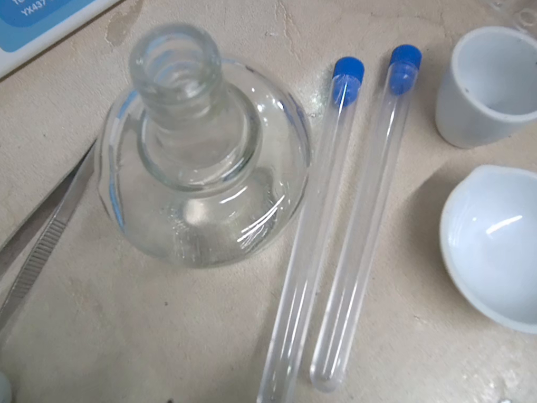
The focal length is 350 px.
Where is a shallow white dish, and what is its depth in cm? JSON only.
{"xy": [524, 249], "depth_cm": 15.5}
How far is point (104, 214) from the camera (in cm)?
17.0
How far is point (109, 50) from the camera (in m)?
0.20
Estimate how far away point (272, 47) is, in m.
0.20
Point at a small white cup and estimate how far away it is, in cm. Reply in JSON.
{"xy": [499, 88], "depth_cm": 16.9}
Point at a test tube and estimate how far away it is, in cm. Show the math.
Pixel: (348, 288)
Endpoints: (322, 390), (410, 45)
Apparent size = sqrt((410 - 322)**2 + (390 - 45)**2) = 356 px
Actual size ~ 16.0 cm
Distance = focal length * actual size / apparent size = 350 * 16.0 / 356 = 15.7 cm
